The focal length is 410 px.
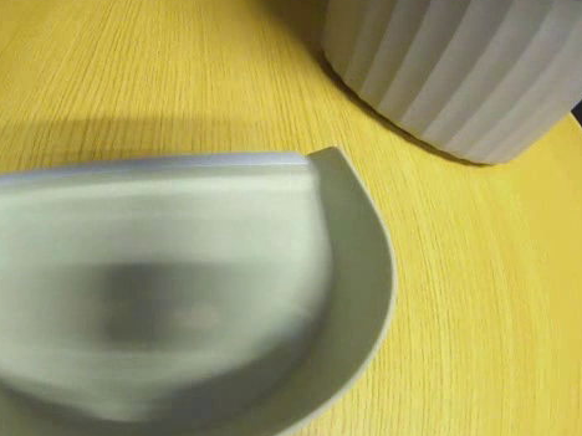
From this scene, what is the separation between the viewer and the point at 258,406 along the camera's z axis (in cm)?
13.4

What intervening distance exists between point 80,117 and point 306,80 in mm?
158

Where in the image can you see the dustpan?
(138, 308)

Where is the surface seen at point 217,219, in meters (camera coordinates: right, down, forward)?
(-0.032, 0.001, 0.172)

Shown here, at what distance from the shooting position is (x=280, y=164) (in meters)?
0.186

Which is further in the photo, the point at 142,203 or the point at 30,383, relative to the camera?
the point at 142,203

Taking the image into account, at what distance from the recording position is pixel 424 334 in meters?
0.195

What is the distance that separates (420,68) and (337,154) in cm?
9.9

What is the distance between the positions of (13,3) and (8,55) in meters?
0.122

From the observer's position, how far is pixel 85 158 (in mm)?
195

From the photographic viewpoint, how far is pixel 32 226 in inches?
5.80

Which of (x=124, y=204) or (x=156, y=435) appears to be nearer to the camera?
(x=156, y=435)

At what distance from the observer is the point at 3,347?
12.1cm

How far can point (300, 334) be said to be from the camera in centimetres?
15.9

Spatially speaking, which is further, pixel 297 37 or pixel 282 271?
pixel 297 37

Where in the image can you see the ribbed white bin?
(455,21)

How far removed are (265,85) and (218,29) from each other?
0.279ft

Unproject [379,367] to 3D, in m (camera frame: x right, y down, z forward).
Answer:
(0.048, 0.077, 0.179)

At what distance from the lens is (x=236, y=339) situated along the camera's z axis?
0.153 m
